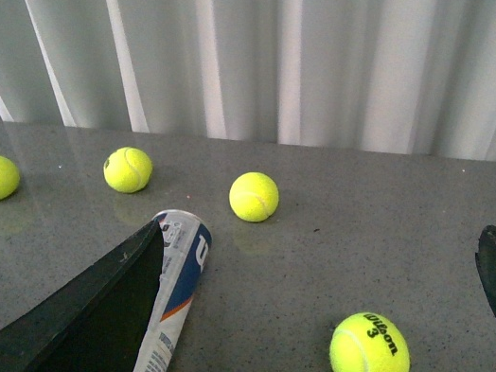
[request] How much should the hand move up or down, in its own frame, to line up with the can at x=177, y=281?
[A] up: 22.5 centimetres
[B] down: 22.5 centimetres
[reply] [B]
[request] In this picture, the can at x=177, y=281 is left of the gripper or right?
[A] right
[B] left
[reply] [B]
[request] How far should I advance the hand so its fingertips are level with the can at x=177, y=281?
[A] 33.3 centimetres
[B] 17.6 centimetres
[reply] [B]
